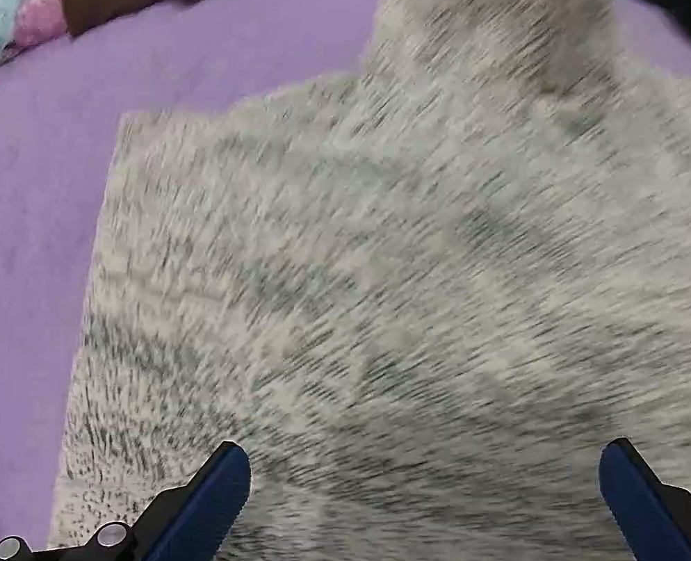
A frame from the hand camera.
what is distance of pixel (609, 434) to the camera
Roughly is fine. 0.12 m.
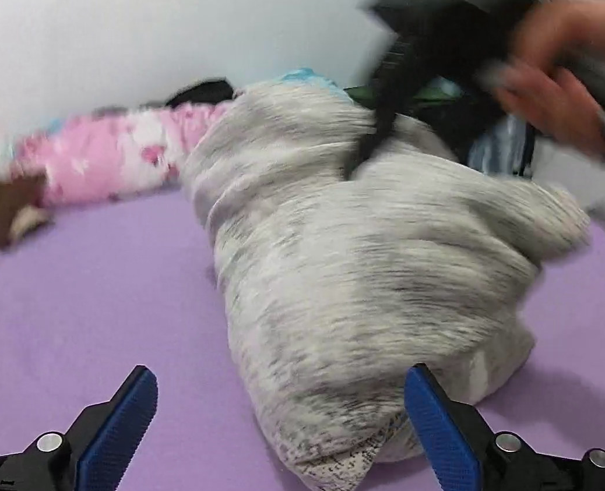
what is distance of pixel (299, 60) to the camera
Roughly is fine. 1.30 m.
